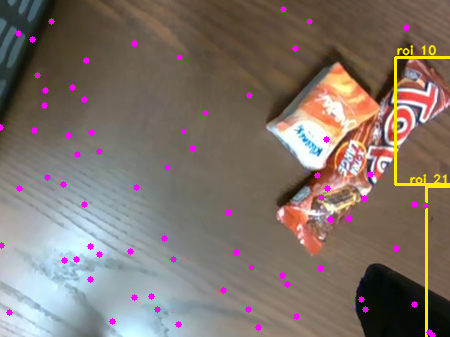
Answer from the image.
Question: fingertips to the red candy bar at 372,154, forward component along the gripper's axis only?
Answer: About 203 mm

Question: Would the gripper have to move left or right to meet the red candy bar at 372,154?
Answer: Right

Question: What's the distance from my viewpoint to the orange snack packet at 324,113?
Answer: About 298 mm

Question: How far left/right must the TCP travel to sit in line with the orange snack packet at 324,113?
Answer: Right by 119 mm

